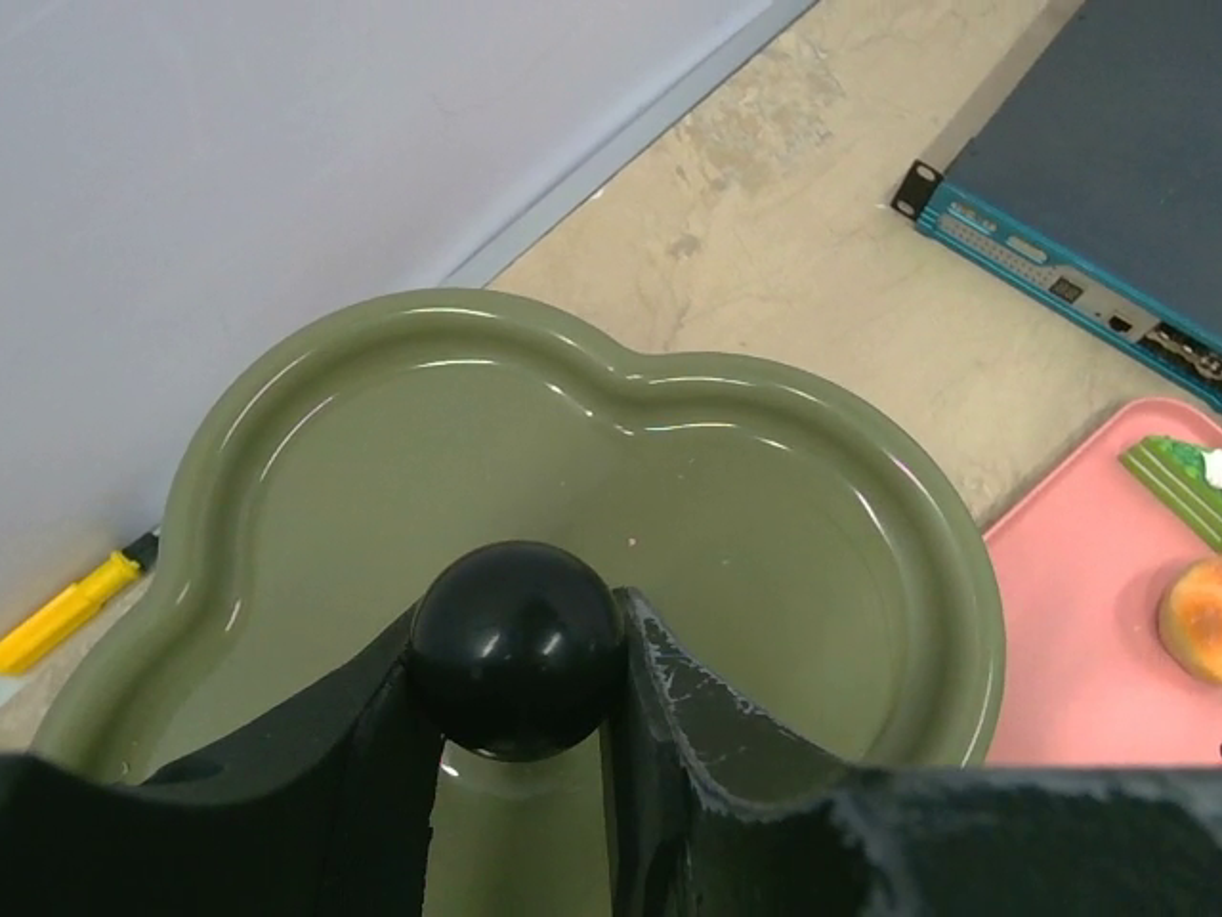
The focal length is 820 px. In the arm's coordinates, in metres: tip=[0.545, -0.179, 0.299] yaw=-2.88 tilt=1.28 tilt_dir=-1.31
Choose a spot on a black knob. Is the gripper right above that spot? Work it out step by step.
Black knob: pixel (516, 644)
Spot straight below the gripper: (534, 605)
Offset right in the picture ≈ 0.001 m
Offset up in the picture ≈ -0.017 m
Picture right, in the arm's axes = (cos(yaw), sin(yaw)) = (cos(-2.88), sin(-2.88)) = (-0.966, -0.259)
Picture up, in the arm's axes = (-sin(yaw), cos(yaw)) = (0.259, -0.966)
Move = offset right · picture right + offset up · picture up = 0.001 · (-0.966, -0.259) + (-0.017) · (0.259, -0.966) = (-0.005, 0.016) m
Target = tip + move = (0.545, -0.179) + (-0.005, 0.016) = (0.540, -0.163) m
Length of the move = √((-0.005)² + 0.016²) = 0.017 m
Lined up (within 0.02 m)? 0.017 < 0.02, so yes
